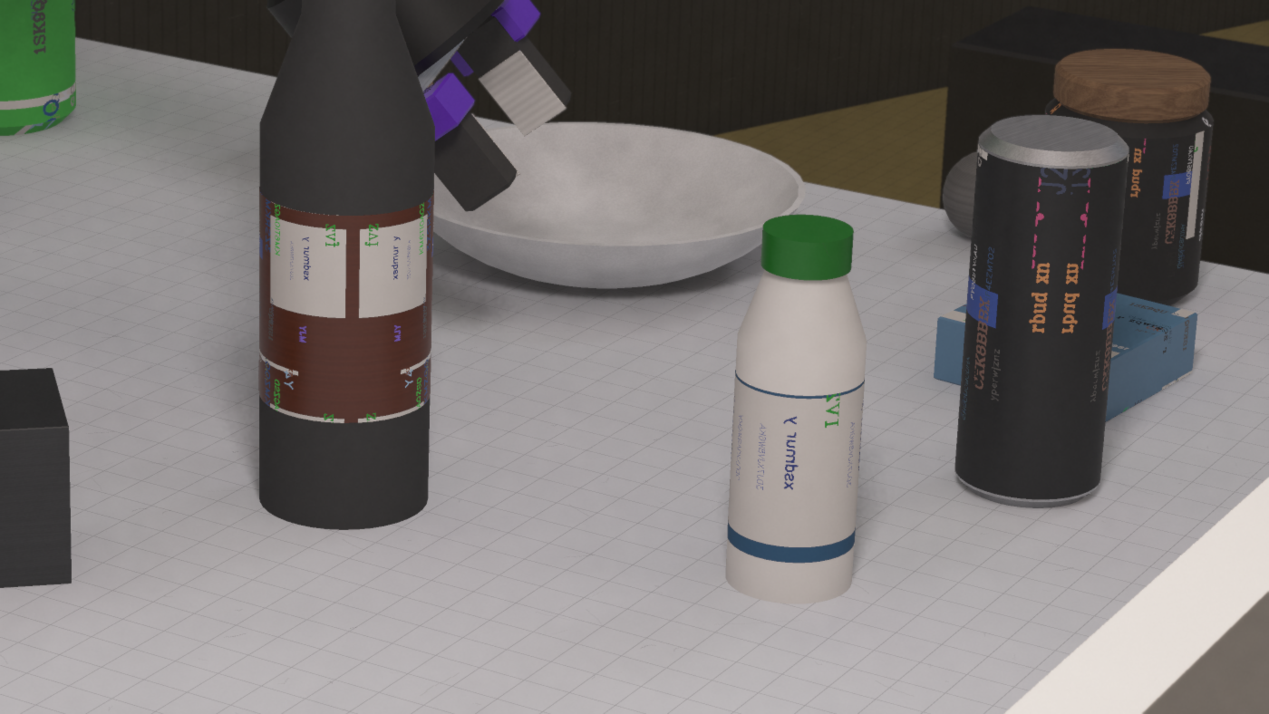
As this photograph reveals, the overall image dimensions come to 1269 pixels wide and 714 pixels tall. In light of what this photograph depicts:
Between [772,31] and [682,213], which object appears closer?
[682,213]

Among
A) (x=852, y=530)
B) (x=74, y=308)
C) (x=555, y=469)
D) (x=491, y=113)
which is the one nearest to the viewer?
(x=852, y=530)

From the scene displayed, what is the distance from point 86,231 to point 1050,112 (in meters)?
0.415

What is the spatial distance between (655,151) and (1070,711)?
39.48 inches

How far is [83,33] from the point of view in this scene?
13.981 ft

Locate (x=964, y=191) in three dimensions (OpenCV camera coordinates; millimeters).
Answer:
(143, -72, 1577)

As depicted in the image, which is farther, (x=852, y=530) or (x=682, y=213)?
(x=682, y=213)

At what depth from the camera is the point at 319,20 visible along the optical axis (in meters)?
1.220

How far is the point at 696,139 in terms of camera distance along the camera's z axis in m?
1.613

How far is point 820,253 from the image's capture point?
1.185 m

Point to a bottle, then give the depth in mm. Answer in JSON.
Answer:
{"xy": [797, 419], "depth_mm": 1198}

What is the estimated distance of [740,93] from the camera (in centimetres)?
498.2

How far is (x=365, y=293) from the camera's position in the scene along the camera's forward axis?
48.71 inches

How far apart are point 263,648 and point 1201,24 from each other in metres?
4.553

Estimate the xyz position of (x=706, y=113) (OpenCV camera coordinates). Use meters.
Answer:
(0.098, -0.332, 4.951)

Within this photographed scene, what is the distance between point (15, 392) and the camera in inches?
48.10

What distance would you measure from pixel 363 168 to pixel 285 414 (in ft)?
0.315

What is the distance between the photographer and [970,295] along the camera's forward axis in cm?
129.9
